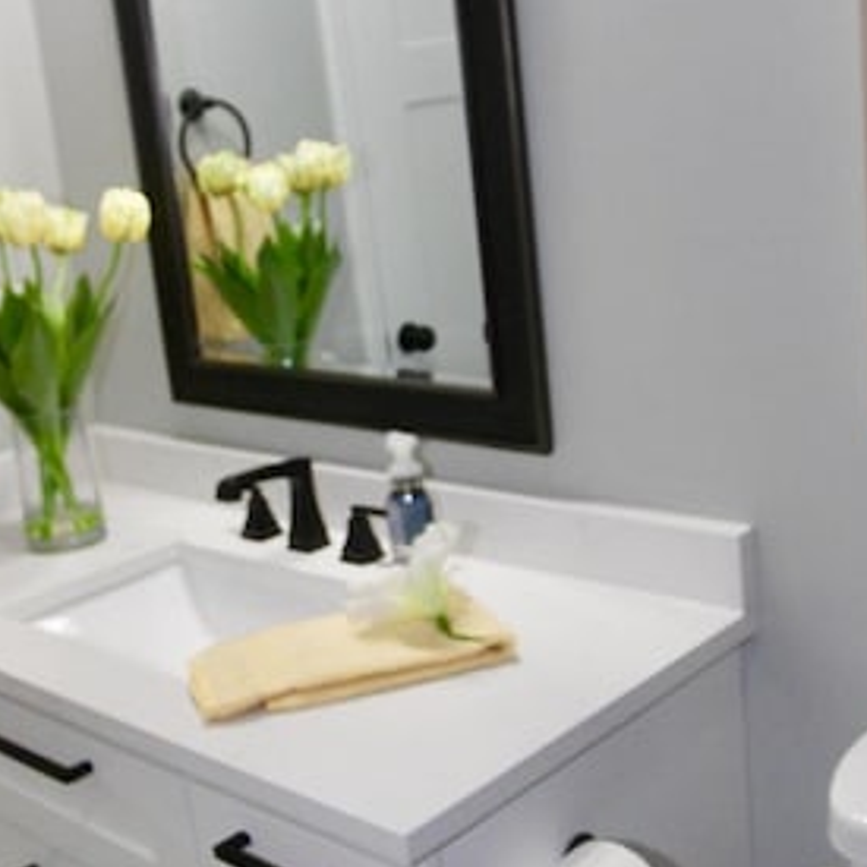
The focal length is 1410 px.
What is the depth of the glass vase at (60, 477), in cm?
195.0
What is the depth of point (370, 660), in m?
1.42
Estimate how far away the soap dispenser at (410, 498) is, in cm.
165.6
